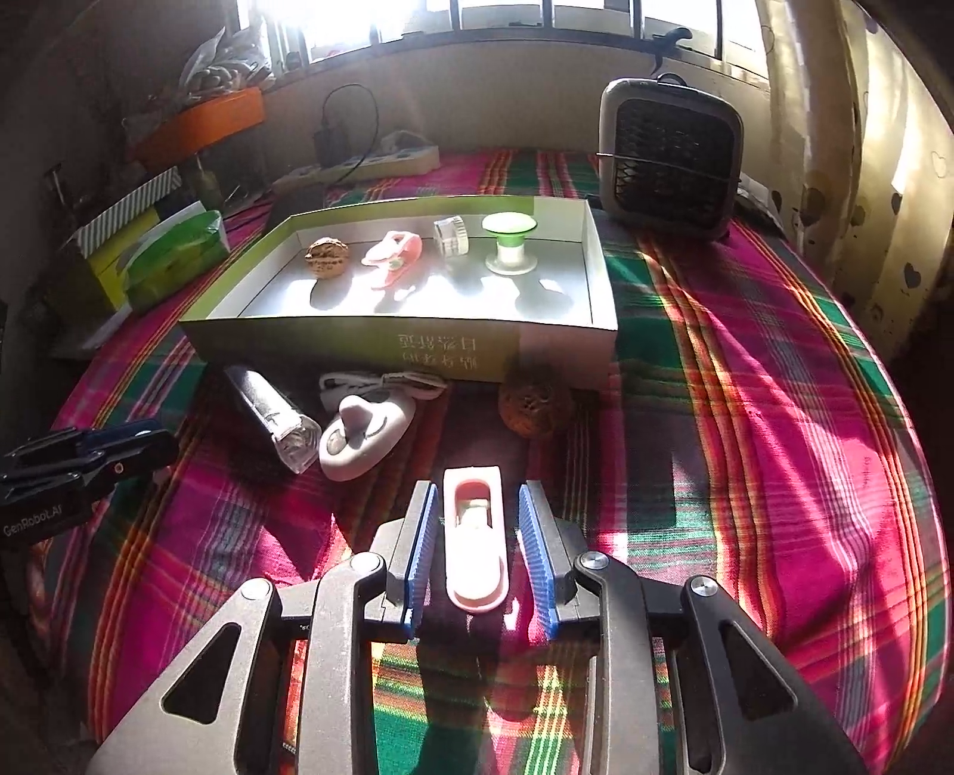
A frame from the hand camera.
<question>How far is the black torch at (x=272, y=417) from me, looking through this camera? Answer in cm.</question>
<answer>The z-distance from the camera to the black torch at (x=272, y=417) is 12.9 centimetres.</answer>
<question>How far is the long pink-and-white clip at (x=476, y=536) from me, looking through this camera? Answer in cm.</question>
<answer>The z-distance from the camera to the long pink-and-white clip at (x=476, y=536) is 11.0 centimetres.</answer>
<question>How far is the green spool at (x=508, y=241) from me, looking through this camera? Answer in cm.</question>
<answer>The z-distance from the camera to the green spool at (x=508, y=241) is 20.7 centimetres.</answer>
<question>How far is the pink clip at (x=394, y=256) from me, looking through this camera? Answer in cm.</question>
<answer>The z-distance from the camera to the pink clip at (x=394, y=256) is 21.5 centimetres.</answer>
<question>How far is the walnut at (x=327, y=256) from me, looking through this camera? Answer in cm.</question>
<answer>The z-distance from the camera to the walnut at (x=327, y=256) is 22.4 centimetres.</answer>
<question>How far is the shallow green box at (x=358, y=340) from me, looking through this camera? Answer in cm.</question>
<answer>The z-distance from the camera to the shallow green box at (x=358, y=340) is 15.3 centimetres.</answer>
